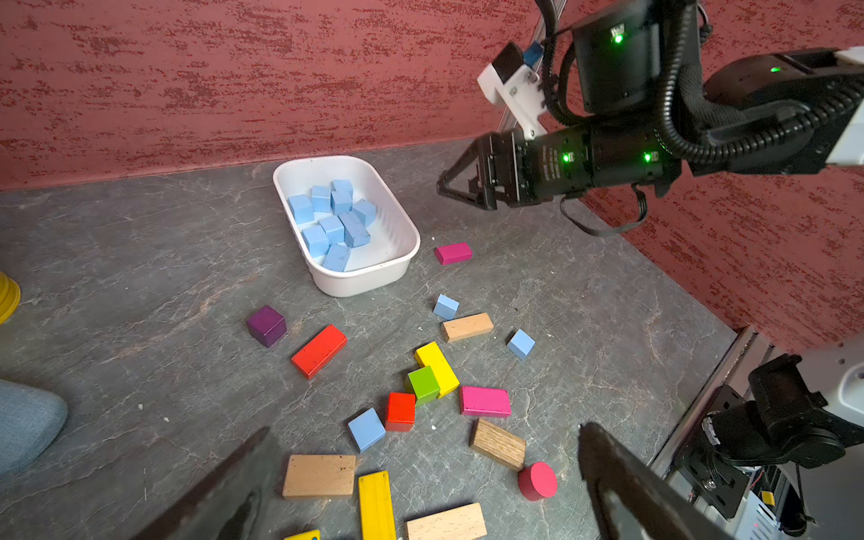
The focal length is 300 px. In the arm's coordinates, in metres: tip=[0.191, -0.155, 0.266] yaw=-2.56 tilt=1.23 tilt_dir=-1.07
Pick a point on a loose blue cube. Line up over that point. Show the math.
Loose blue cube: pixel (366, 429)
Spot straight below the gripper: (366, 524)
Error right in the picture ~ -0.010 m
Error up in the picture ~ 0.074 m
Picture right, in the arm's axes = (cos(yaw), sin(yaw)) = (cos(-2.56), sin(-2.56)) = (-0.836, -0.549)
Picture up, in the arm's axes = (-sin(yaw), cos(yaw)) = (0.549, -0.836)
Move = error right * picture right + error up * picture up = -0.010 * (-0.836, -0.549) + 0.074 * (0.549, -0.836) = (0.049, -0.056) m
New position = tip + move = (0.191, -0.155) + (0.049, -0.056) = (0.240, -0.211) m
Distance to move = sqrt(0.049**2 + (-0.056)**2) = 0.074 m
Already lined up (within 0.02 m)? 0.074 >= 0.02, so no
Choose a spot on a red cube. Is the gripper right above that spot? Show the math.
Red cube: pixel (400, 411)
Spot straight below the gripper: (366, 524)
Error right in the picture ~ 0.022 m
Error up in the picture ~ 0.088 m
Picture right, in the arm's axes = (cos(yaw), sin(yaw)) = (cos(-2.56), sin(-2.56)) = (-0.836, -0.549)
Picture up, in the arm's axes = (-sin(yaw), cos(yaw)) = (0.549, -0.836)
Move = error right * picture right + error up * picture up = 0.022 * (-0.836, -0.549) + 0.088 * (0.549, -0.836) = (0.030, -0.086) m
New position = tip + move = (0.191, -0.155) + (0.030, -0.086) = (0.221, -0.241) m
Distance to move = sqrt(0.030**2 + (-0.086)**2) = 0.091 m
Lined up (within 0.02 m)? 0.091 >= 0.02, so no
